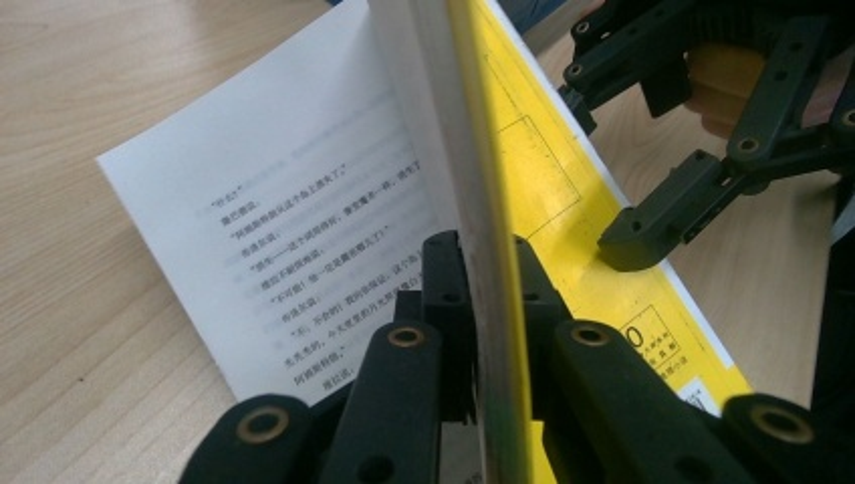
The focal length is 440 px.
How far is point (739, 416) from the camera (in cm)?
5.6
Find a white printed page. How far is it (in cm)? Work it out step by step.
Location: (269, 186)
Edge pixels: (177, 292), (412, 154)
Apparent size = sqrt((412 - 177)**2 + (292 - 154)**2) = 273 px
Actual size ~ 8.9 cm
Depth = focal length * actual size / apparent size = 440 * 8.9 / 273 = 14.3 cm
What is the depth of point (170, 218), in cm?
14.5
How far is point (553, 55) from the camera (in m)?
0.32
